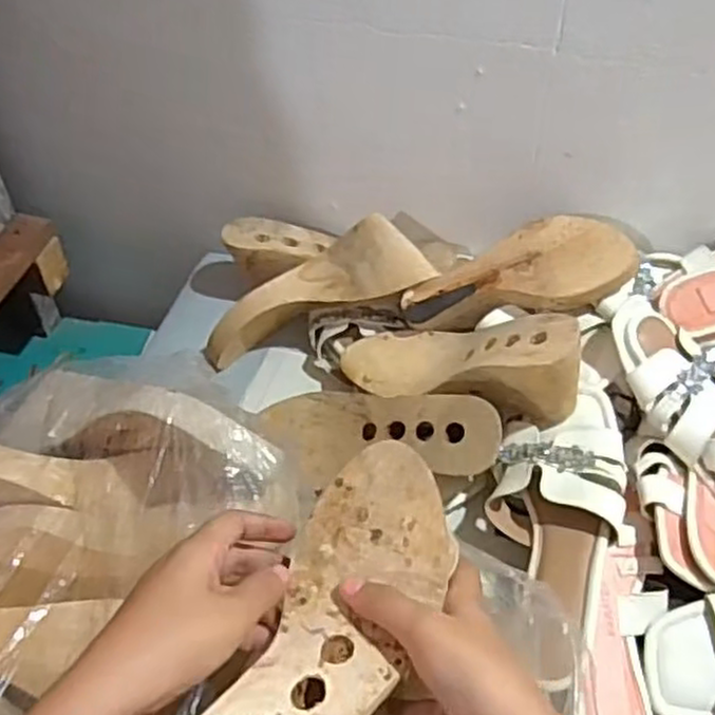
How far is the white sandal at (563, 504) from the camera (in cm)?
58.9
